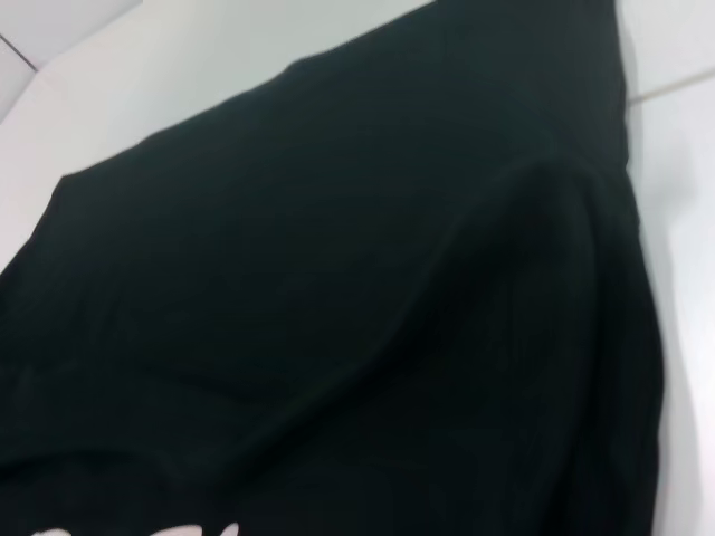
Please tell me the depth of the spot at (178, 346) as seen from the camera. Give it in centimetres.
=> 39 cm
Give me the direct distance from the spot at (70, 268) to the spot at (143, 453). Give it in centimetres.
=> 25 cm
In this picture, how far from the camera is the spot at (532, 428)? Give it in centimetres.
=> 24 cm
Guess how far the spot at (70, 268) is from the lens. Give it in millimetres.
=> 547 mm
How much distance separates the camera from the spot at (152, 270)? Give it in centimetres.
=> 47 cm
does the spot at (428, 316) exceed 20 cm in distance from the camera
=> yes
